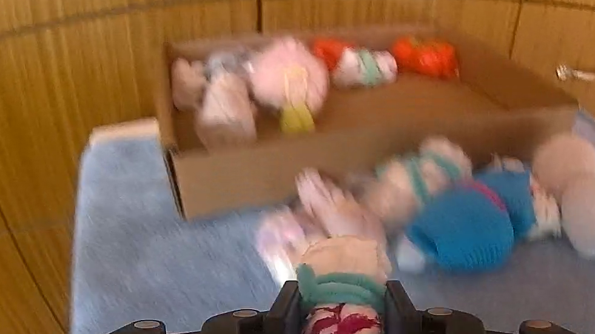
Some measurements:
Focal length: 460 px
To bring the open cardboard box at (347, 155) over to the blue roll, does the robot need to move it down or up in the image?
down
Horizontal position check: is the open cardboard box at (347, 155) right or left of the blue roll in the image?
left
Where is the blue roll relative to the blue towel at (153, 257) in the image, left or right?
right
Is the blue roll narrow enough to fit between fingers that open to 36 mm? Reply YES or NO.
NO
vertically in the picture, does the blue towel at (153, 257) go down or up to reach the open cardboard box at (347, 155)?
up
